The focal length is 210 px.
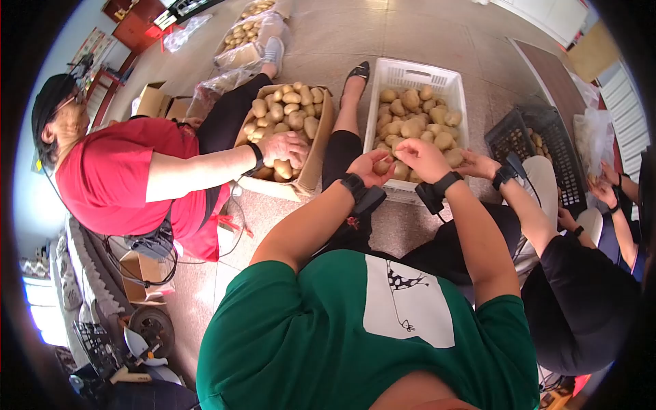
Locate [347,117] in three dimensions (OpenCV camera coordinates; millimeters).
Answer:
(45, -307, 745)

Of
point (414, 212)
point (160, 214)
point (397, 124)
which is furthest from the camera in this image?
point (414, 212)

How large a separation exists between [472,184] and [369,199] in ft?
2.096

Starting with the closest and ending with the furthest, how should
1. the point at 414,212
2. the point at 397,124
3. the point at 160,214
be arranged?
the point at 160,214 < the point at 397,124 < the point at 414,212

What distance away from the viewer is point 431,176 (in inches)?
14.57

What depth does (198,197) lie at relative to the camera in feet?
1.796

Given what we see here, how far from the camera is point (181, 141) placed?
0.514 m

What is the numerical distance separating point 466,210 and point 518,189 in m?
0.180

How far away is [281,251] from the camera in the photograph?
12.53 inches

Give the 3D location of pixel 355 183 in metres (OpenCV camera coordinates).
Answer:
(0.040, -0.031, 0.419)

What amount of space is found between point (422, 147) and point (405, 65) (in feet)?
1.567

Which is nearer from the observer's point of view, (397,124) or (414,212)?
(397,124)

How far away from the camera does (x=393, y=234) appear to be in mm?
792

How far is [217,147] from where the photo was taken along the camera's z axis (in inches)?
24.87

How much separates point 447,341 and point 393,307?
0.276ft

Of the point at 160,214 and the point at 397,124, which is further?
the point at 397,124

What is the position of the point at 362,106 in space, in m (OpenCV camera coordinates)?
(0.119, -0.416, 0.876)

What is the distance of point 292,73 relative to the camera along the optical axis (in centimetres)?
104.1

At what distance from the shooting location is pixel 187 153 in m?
0.522

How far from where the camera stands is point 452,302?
0.234 m

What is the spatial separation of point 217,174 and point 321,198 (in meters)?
0.261

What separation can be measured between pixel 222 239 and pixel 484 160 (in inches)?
41.88
